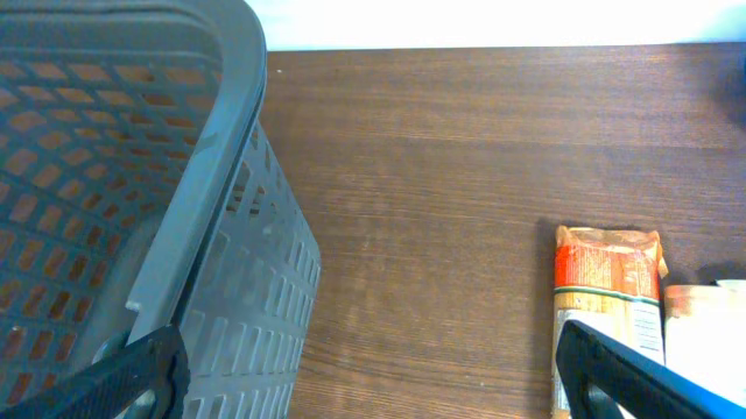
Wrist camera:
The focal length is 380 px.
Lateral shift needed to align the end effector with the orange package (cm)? 21.1 right
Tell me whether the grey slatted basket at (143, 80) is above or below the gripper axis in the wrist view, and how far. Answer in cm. 4.1 up
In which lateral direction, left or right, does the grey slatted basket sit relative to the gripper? left
